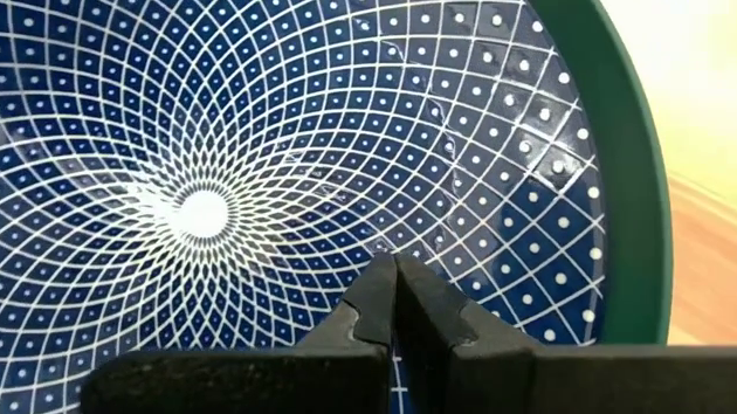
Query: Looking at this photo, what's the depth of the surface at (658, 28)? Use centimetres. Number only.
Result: 14.1
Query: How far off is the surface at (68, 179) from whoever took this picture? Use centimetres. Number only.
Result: 13.9
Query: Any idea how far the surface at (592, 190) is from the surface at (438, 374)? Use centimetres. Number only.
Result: 7.4
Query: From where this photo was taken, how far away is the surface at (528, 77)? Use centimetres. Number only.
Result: 11.5
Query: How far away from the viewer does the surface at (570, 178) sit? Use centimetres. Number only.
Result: 11.0
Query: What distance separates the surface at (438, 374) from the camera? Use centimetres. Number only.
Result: 6.6
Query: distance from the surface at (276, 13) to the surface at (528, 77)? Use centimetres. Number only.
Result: 8.8
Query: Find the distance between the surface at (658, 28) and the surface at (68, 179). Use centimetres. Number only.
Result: 22.6
